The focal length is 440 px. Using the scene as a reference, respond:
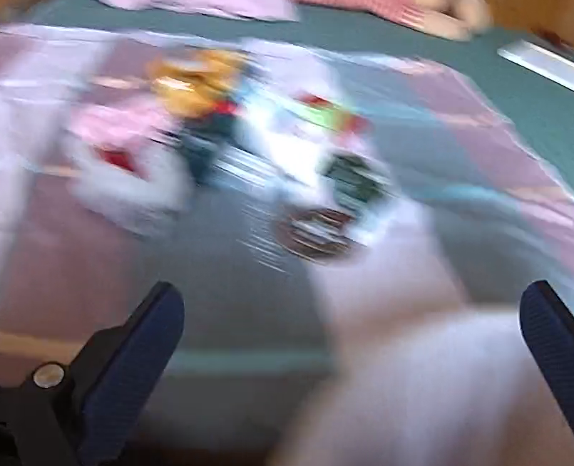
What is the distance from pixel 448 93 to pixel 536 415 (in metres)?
0.607

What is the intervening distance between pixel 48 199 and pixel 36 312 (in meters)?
0.129

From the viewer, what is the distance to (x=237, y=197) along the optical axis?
420 mm

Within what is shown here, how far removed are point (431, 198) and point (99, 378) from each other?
1.451 ft

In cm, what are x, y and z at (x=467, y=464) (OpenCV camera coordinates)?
(13.1, 18.7, 28.7)

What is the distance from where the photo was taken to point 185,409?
0.267m

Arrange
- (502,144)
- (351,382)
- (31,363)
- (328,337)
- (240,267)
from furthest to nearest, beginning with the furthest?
(502,144) → (240,267) → (328,337) → (31,363) → (351,382)

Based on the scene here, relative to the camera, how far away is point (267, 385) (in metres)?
0.284

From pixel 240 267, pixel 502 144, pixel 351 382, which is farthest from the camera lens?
pixel 502 144

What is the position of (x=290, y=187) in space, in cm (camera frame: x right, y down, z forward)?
(0.3, -4.7, 44.6)

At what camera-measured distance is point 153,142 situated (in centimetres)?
36.6

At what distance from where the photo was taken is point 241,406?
0.899 ft

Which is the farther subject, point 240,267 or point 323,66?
point 323,66

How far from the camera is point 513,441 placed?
0.281 m

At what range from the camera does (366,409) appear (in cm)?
23.6

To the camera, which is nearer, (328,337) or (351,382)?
(351,382)

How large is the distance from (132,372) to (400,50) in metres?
0.960

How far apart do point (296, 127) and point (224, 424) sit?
0.922ft

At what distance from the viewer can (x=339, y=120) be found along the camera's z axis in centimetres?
51.3

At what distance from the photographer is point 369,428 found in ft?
0.819

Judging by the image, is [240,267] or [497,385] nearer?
[497,385]

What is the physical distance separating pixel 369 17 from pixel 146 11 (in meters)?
0.610

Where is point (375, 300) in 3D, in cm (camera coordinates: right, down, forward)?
(7.0, 5.5, 34.8)
